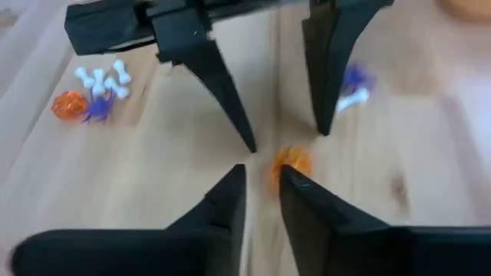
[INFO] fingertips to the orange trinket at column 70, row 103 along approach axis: 3.6 in
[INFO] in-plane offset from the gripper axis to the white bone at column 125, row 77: 4.2 in to the left; 1.1 in up
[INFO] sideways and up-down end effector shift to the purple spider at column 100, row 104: 4.8 in to the left; 0.4 in up
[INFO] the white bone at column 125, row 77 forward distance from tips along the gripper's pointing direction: 4.3 in
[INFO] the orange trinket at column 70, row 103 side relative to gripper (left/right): Left
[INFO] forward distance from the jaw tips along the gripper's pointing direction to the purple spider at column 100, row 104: 3.7 in
